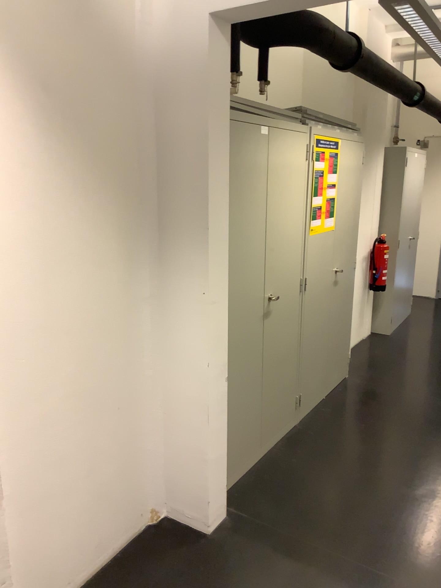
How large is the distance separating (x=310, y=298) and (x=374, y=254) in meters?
2.01

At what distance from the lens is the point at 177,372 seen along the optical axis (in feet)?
7.13

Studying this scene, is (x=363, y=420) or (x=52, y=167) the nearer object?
(x=52, y=167)

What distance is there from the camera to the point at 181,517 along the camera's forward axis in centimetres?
231

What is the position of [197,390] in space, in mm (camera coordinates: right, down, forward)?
(-96, 449, 2129)

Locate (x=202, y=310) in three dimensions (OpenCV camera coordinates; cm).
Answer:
(-7, 9, 205)

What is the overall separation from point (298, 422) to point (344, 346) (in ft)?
3.22

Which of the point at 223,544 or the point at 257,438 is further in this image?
the point at 257,438

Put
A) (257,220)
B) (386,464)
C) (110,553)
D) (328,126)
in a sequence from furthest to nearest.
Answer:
(328,126)
(386,464)
(257,220)
(110,553)

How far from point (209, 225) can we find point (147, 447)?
1086 mm

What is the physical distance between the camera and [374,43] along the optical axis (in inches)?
170

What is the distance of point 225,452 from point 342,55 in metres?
2.11

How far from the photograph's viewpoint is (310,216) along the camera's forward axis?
10.1 feet

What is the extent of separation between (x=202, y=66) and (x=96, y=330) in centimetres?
108

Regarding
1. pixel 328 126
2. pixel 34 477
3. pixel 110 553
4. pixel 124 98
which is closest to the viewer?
pixel 34 477

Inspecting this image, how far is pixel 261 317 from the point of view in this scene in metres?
2.70

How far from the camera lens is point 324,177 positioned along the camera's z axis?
3.20 meters

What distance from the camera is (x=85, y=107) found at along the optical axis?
1711mm

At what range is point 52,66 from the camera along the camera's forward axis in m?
1.58

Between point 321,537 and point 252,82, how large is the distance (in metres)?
2.11

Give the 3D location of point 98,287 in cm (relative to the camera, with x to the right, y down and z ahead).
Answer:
(-47, 0, 188)

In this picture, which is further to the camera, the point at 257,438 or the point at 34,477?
the point at 257,438

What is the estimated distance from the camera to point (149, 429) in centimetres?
229
